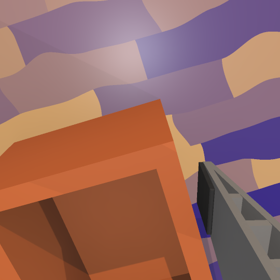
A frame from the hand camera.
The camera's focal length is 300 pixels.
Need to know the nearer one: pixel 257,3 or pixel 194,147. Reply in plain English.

Pixel 257,3 is in front.

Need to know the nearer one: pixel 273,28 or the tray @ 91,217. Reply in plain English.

Pixel 273,28 is in front.

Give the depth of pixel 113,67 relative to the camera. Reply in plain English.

Maybe 12.4 cm.

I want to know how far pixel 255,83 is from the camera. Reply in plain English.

Estimated at 12.7 cm.

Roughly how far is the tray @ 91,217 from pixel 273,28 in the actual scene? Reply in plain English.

About 11.4 cm.

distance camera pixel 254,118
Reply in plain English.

13.3 cm from the camera.

